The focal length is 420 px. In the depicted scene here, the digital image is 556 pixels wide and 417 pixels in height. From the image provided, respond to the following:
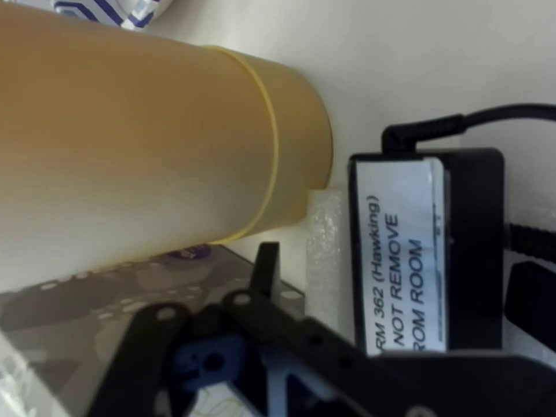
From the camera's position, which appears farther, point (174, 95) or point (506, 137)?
point (506, 137)

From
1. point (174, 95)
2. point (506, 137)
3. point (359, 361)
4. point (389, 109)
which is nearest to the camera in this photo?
point (359, 361)

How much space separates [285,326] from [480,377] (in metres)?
0.043

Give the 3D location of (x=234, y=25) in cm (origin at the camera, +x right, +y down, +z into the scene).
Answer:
(-2.4, -10.4, 24.3)

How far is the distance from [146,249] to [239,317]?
0.210 ft

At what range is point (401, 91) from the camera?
0.186m

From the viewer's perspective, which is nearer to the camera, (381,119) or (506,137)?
(506,137)

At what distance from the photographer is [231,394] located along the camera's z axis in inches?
7.07

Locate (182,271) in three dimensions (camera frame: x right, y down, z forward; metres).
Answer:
(-0.051, 0.034, 0.235)

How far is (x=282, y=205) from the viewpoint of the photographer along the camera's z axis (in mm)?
193

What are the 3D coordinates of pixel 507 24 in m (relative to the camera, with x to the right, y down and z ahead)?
(0.088, -0.071, 0.156)

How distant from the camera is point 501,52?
158 millimetres

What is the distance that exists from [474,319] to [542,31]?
10.8cm

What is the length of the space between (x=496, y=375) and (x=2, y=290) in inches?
5.31

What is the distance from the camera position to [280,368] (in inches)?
3.66

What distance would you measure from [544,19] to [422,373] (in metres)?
0.138

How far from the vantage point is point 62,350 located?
169 mm

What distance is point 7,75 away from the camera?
4.21 inches

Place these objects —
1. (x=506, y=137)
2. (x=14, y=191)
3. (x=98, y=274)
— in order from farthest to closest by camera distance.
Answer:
1. (x=98, y=274)
2. (x=506, y=137)
3. (x=14, y=191)

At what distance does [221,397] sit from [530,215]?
143mm

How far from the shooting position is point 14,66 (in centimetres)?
10.9

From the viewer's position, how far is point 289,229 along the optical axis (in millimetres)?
237

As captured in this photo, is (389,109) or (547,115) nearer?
(547,115)
